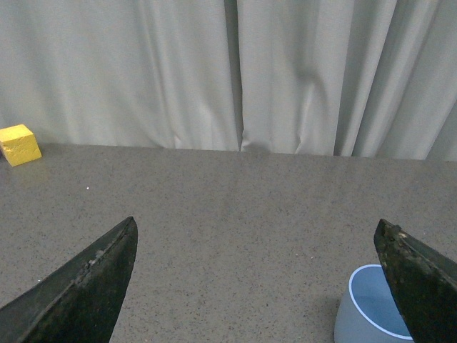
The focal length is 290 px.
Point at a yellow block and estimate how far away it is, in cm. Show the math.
Pixel: (18, 144)
Opposite edges: (13, 127), (25, 163)
Apparent size = sqrt((25 - 13)^2 + (163 - 127)^2) = 38 px
Physical size ≈ 8.1 cm
Depth = focal length * physical size / apparent size = 290 * 8.1 / 38 = 61.8 cm
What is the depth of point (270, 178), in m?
0.614
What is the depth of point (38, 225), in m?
0.456
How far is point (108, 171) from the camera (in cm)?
60.1
